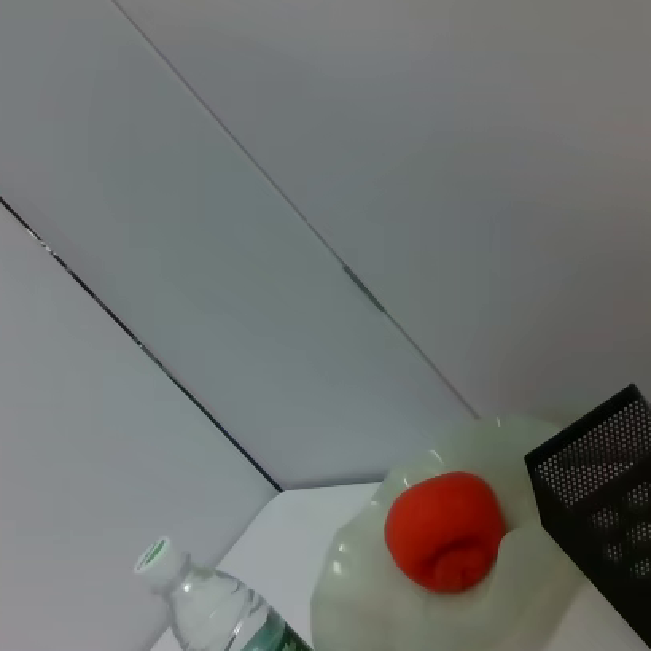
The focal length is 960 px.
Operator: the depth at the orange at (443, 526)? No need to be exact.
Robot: It's 26 inches away.
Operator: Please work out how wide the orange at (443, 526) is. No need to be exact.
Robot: 3 inches, roughly.
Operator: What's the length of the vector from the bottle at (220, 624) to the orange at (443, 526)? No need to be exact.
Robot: ~6 inches
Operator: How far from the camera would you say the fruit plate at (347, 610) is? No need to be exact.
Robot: It's roughly 27 inches from the lens.
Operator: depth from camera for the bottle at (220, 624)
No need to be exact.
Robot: Depth: 24 inches.
